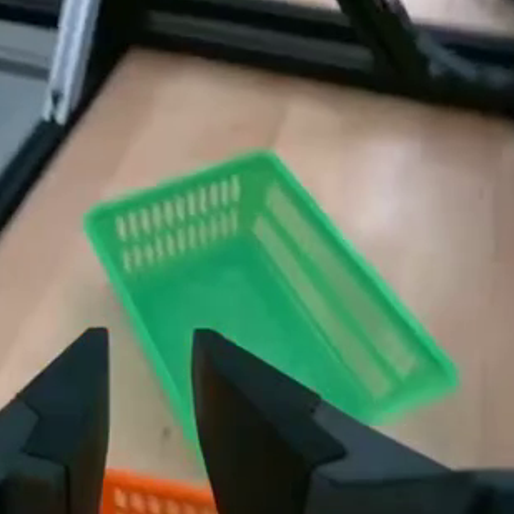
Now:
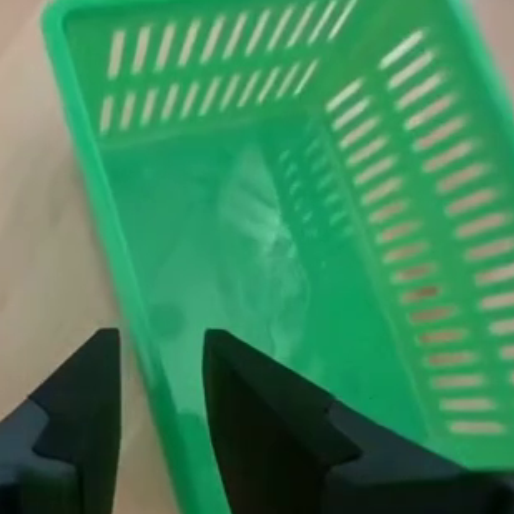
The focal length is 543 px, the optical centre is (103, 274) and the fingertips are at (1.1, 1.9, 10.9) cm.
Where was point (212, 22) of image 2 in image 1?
[163, 204]
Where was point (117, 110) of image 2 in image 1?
[132, 258]
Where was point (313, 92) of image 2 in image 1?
[243, 226]
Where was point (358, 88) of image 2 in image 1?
[262, 220]
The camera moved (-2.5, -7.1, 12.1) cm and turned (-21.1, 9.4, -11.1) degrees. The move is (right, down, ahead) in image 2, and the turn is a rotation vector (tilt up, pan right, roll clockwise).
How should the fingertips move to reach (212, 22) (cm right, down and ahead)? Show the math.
Match in image 1: (163, 204)
Lens distortion: small
With the camera's turn undone = (163, 204) rotated by (21.1, -9.4, 11.1) degrees = (110, -12)
Parallax in x = 110 - 212 = -102 px
Pixels from centre = 110 - 103 = 7 px
Depth = (focal length × move right - pixels from centre × move ahead) / parallax = (543 × (-2.5) - 7 × 12.1) / (-102) = (-1357.5 - 84.7) / (-102) = -1442.2 / (-102) = 14.1 cm
Right of the camera = (x - centre x) × depth / focal length = (212 - 103) × 14.1 / 543 = 2.8 cm
Down from the camera = (y - centre y) × depth / focal length = (22 - 274) × 14.1 / 543 = -6.5 cm
Offset = (right, down, depth) - fingertips = (2.8, -6.5, 14.1) - (1.1, 1.9, 10.9) = (1.7, -8.4, 3.2) cm
Is that point where the fingertips would close? no
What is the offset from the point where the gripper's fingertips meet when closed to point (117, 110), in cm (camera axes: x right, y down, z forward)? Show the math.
Match in image 1: (132, 258)
Lens distortion: small
With the camera's turn undone = (132, 258) rotated by (21.1, -9.4, 11.1) degrees = (64, 44)
Parallax in y = 44 - 110 = -66 px
Pixels from centre = 44 - 274 = -230 px
Depth = (focal length × move down - pixels from centre × move ahead) / parallax = (543 × (-7.1) - (-230) × 12.1) / (-66) = (-3855.3 - (-2783)) / (-66) = -1072.3 / (-66) = 16.2 cm
Right of the camera = (x - centre x) × depth / focal length = (117 - 103) × 16.2 / 543 = 0.4 cm
Down from the camera = (y - centre y) × depth / focal length = (110 - 274) × 16.2 / 543 = -4.9 cm
Offset = (right, down, depth) - fingertips = (0.4, -4.9, 16.2) - (1.1, 1.9, 10.9) = (-0.7, -6.8, 5.3) cm
Is that point where the fingertips would close? no
